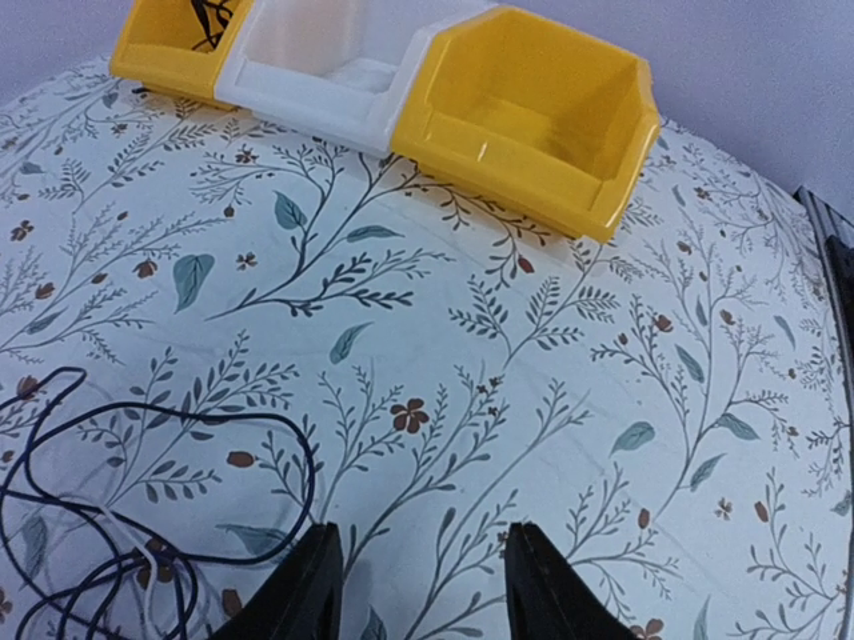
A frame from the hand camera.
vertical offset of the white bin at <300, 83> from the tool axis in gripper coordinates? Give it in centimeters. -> up: 10.6
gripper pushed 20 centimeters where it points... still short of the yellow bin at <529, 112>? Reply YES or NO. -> YES
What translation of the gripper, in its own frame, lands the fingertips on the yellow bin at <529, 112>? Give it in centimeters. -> right: 8.3, up: 8.9, forward: 30.8
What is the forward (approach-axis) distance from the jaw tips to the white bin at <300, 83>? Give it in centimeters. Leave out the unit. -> 19.1
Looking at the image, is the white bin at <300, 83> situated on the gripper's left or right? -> left
